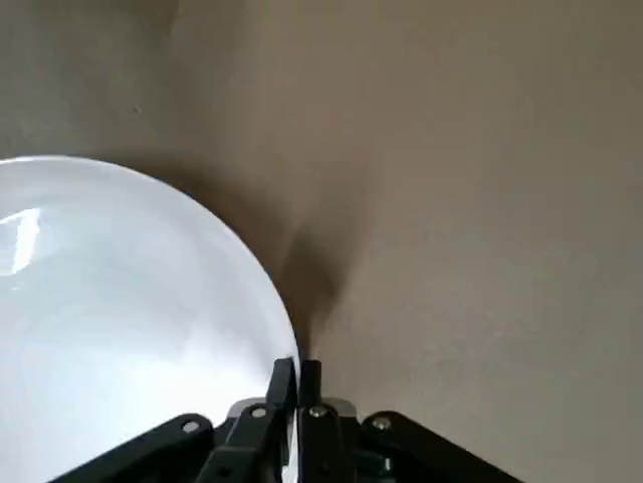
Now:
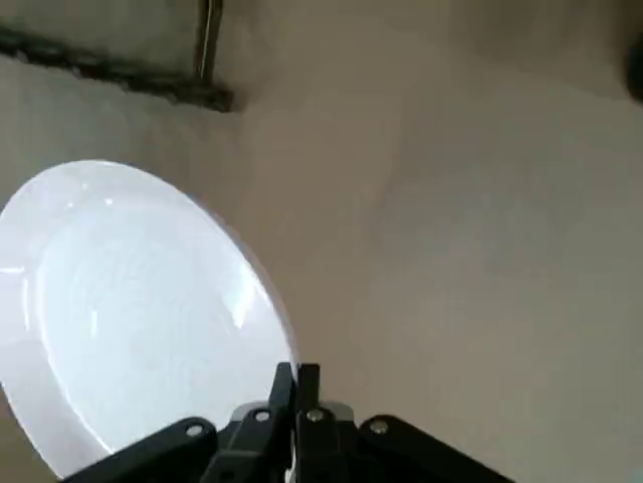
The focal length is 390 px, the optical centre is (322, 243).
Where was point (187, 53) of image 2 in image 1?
out of view
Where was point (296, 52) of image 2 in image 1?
out of view
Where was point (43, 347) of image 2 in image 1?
out of view
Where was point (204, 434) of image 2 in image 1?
on the gripper
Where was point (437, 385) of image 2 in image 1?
out of view
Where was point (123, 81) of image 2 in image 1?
out of view
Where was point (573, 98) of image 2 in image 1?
out of view
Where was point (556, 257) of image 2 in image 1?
out of view
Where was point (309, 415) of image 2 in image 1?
on the gripper
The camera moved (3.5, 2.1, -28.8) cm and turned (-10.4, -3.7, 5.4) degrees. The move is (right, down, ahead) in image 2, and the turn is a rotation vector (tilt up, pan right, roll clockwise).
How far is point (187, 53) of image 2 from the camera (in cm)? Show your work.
Same point in image 1: out of view, so can't triangulate
Estimated depth: about 38.9 cm
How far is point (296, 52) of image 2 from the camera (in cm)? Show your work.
Same point in image 1: out of view, so can't triangulate
Estimated depth: about 38.7 cm
